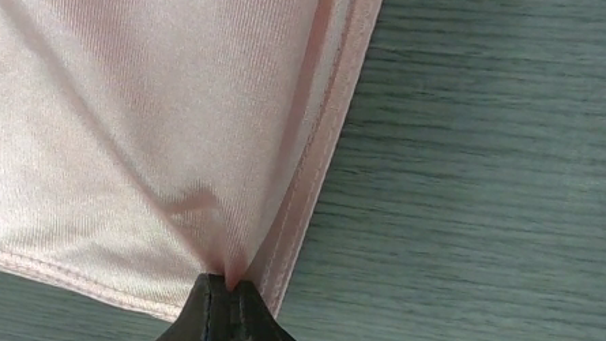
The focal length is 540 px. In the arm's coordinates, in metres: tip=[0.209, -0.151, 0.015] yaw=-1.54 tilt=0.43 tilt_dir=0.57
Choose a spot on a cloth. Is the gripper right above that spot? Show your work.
Cloth: at (89, 96)
Where the gripper would land: (233, 279)
Gap right in the picture ≈ -0.037 m
Gap up in the picture ≈ 0.051 m
Picture right, in the arm's axes = (cos(yaw), sin(yaw)) = (cos(-1.54), sin(-1.54)) = (0.031, -1.000)
Picture up, in the arm's axes = (-sin(yaw), cos(yaw)) = (1.000, 0.031)
Move = gap right × picture right + gap up × picture up = -0.037 × (0.031, -1.000) + 0.051 × (1.000, 0.031) = (0.050, 0.039) m
Goal = tip + move = (0.209, -0.151) + (0.050, 0.039) = (0.259, -0.112) m
Length of the move = √(0.050² + 0.039²) = 0.063 m
Lined up (within 0.02 m)? 0.063 ≥ 0.02, so no
